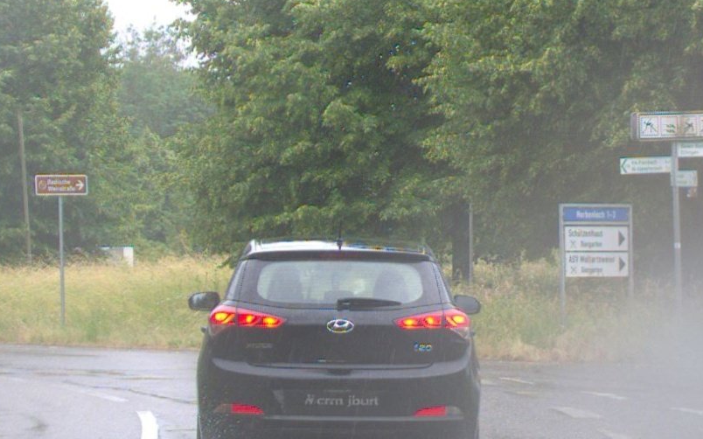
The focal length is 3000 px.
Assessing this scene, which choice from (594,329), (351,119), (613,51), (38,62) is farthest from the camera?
(38,62)

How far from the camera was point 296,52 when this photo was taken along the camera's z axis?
4901cm

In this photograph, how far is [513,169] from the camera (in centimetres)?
4220

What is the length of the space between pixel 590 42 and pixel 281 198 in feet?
39.0

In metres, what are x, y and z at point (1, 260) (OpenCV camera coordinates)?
(-7.79, 0.90, 66.62)

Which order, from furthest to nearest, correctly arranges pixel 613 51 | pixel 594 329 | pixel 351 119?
pixel 351 119
pixel 613 51
pixel 594 329

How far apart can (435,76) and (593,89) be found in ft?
40.2

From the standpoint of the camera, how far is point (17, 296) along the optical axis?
58280mm

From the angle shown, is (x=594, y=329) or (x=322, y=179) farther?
(x=322, y=179)

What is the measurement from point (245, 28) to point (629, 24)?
1190 cm

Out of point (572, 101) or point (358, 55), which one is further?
point (358, 55)

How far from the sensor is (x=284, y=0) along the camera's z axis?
2011 inches

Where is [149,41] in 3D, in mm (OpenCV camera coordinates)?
(-4657, -4051, 68961)

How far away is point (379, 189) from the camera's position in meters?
49.4

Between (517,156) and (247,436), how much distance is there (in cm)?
2500

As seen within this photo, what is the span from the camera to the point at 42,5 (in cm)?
6756

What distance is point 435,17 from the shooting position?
48133mm

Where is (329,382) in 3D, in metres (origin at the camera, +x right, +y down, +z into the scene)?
(-0.13, 0.93, 17.23)

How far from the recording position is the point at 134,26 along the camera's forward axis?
68052 millimetres

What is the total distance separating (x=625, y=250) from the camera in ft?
123

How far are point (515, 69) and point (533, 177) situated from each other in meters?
2.00

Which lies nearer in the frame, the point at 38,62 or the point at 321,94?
the point at 321,94

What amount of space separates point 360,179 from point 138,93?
23092 millimetres
